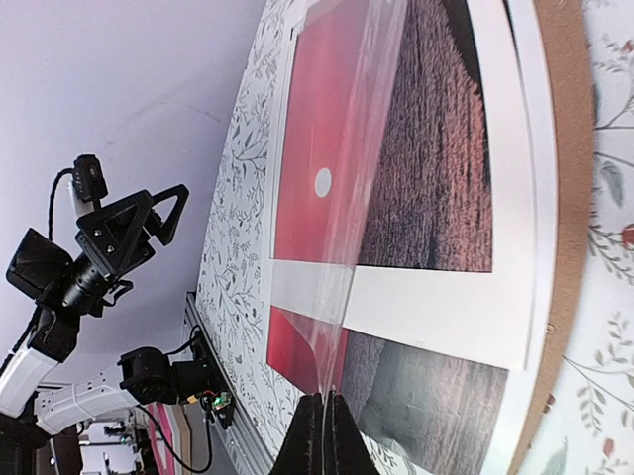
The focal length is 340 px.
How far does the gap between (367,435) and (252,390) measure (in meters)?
0.220

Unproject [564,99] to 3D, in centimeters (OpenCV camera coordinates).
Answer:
(12.6, -7.0, 13.2)

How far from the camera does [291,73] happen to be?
14.63 inches

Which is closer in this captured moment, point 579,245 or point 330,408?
point 330,408

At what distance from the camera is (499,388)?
5.96 inches

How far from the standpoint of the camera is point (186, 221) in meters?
0.634

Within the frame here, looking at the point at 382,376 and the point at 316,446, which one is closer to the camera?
the point at 316,446

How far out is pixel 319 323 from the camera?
289 mm

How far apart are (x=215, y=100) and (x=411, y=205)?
49.7 cm

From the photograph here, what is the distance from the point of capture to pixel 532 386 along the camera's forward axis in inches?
5.37

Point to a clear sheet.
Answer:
(367,198)

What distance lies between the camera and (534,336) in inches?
5.54

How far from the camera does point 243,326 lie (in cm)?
43.3

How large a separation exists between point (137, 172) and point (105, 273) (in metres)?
0.325

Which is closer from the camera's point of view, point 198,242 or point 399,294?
point 399,294

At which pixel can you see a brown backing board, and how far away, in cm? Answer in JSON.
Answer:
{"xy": [570, 198], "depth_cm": 13.2}

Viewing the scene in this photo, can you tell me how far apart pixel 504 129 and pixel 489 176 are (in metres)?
0.029

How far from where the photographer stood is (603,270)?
0.118m

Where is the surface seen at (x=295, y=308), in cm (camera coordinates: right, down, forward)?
(-2.2, 7.0, 32.3)
